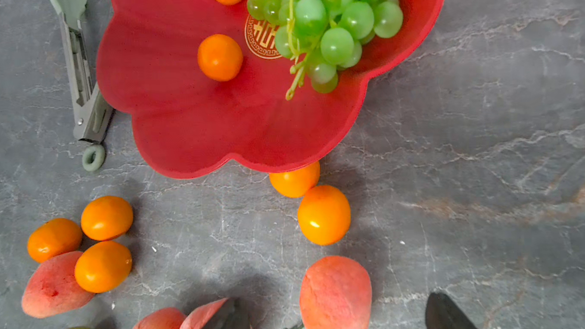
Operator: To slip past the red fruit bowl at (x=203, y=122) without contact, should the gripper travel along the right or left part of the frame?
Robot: right
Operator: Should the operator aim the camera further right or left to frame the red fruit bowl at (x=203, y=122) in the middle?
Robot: left
